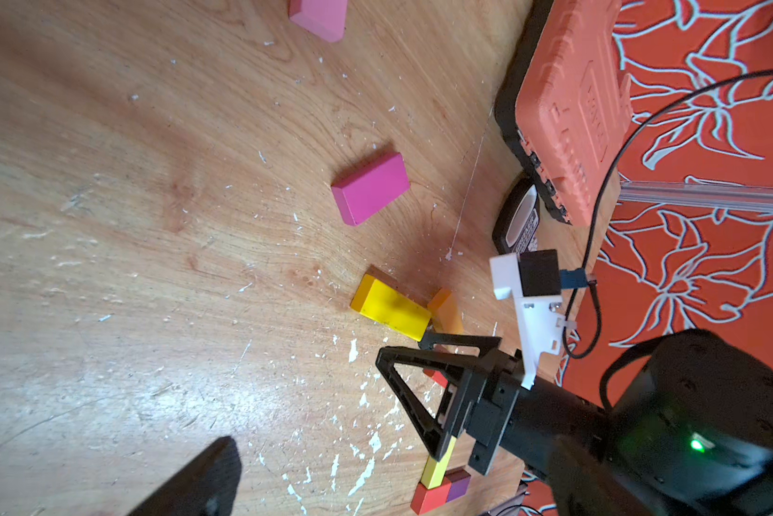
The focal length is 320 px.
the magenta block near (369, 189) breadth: 0.03m
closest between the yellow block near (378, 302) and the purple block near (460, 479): the yellow block
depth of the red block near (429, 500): 0.40m
